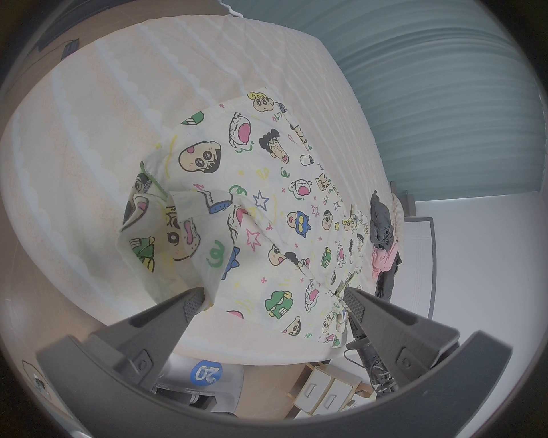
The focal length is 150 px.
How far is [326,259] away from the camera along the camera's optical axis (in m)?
0.309

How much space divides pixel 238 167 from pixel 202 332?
203 mm

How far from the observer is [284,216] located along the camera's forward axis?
23.0 centimetres

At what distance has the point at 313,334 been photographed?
0.832ft

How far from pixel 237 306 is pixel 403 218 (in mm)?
1752

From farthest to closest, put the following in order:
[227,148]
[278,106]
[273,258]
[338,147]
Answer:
[338,147] → [278,106] → [273,258] → [227,148]

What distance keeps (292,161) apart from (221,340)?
0.290 m

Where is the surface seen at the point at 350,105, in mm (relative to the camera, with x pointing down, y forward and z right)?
(-597, 605, 407)

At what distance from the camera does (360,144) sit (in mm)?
597

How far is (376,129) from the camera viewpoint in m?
1.124

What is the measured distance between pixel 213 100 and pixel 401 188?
7.264ft

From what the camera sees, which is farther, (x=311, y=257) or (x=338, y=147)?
(x=338, y=147)

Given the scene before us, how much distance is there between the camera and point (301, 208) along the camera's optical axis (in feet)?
0.856

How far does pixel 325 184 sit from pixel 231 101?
9.74 inches

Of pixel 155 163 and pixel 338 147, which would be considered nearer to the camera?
pixel 155 163

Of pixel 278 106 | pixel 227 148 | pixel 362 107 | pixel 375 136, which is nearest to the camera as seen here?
pixel 227 148

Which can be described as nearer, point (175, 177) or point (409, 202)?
point (175, 177)

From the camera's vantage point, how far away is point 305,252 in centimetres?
25.9

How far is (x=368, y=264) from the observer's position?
1.816 ft

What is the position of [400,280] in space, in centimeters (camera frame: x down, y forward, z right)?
(60.2, 110.4, 125.3)

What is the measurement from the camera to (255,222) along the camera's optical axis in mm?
182

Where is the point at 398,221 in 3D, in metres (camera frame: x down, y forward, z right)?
(0.021, 1.118, 1.159)

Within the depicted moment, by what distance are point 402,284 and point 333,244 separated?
1443mm
